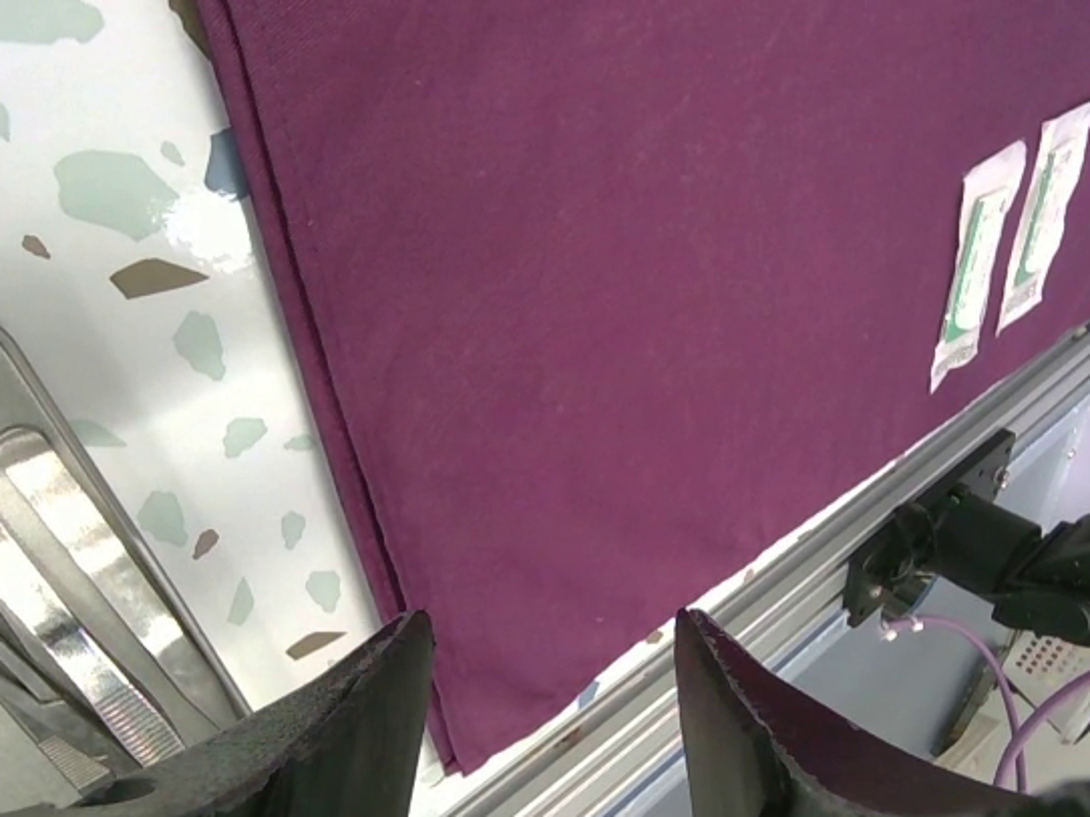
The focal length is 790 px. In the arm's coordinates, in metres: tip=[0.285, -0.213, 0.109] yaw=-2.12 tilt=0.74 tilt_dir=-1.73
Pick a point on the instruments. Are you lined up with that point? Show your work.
Instruments: at (63, 582)
Spot straight below the gripper: (337, 428)
Gap right in the image: about -0.069 m
Gap up in the image: about -0.017 m
Image right, in the arm's axes = (cos(yaw), sin(yaw)) = (cos(-2.12), sin(-2.12)) = (-0.522, -0.853)
Image up, in the arm's axes = (-sin(yaw), cos(yaw)) = (0.853, -0.522)
Move = gap right * image right + gap up * image up = -0.069 * (-0.522, -0.853) + (-0.017) * (0.853, -0.522) = (0.022, 0.068) m
Goal = tip + move = (0.285, -0.213) + (0.022, 0.068) = (0.307, -0.145) m
Length of the move = sqrt(0.022^2 + 0.068^2) = 0.071 m
Lined up (within 0.02 m)? 0.071 >= 0.02, so no
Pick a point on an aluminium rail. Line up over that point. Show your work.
Aluminium rail: at (795, 596)
Spot straight below the gripper: (337, 428)
Gap right in the image: about 0.263 m
Gap up in the image: about -0.215 m
Image right, in the arm's axes = (cos(yaw), sin(yaw)) = (cos(-2.12), sin(-2.12)) = (-0.522, -0.853)
Image up, in the arm's axes = (-sin(yaw), cos(yaw)) = (0.853, -0.522)
Move = gap right * image right + gap up * image up = 0.263 * (-0.522, -0.853) + (-0.215) * (0.853, -0.522) = (-0.321, -0.112) m
Goal = tip + move = (0.285, -0.213) + (-0.321, -0.112) = (-0.036, -0.325) m
Length of the move = sqrt((-0.321)^2 + (-0.112)^2) = 0.340 m
Lined up already (within 0.02 m)? 0.340 >= 0.02, so no
